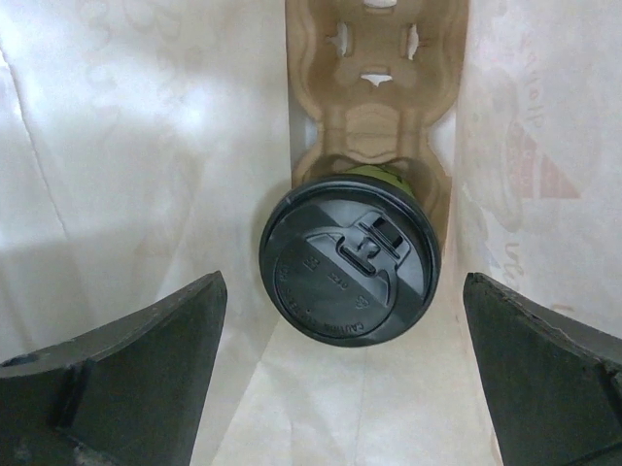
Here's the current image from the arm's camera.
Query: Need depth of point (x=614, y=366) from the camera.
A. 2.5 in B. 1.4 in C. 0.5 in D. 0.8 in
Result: A.
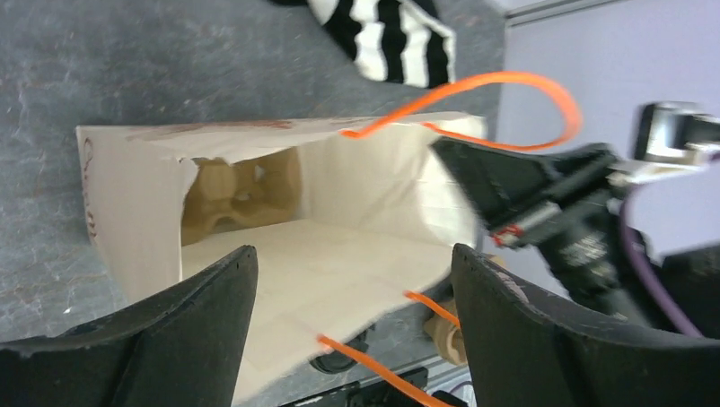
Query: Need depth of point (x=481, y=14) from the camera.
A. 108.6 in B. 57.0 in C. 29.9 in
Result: C.
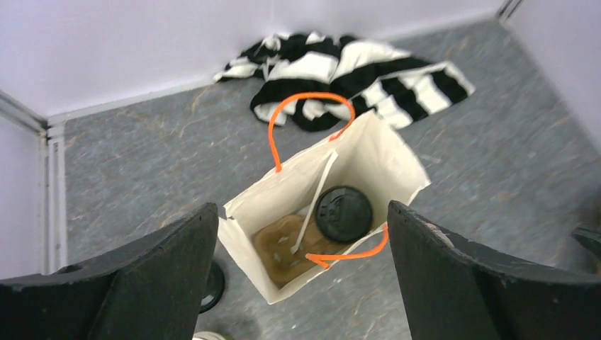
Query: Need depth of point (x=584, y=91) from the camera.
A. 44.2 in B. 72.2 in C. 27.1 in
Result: C.
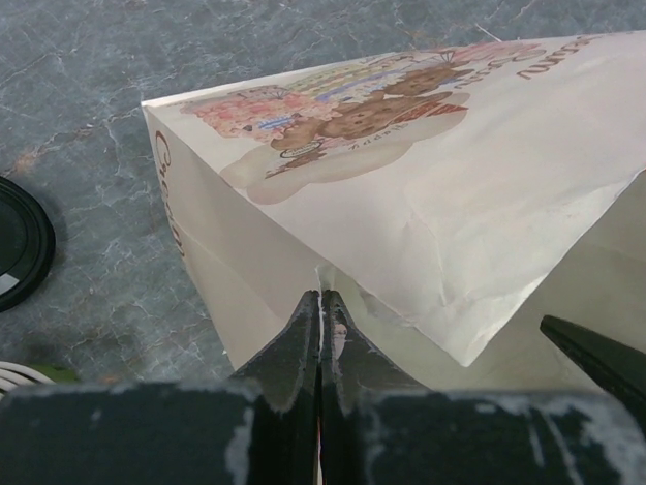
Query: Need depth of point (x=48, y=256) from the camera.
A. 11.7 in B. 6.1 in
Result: A.
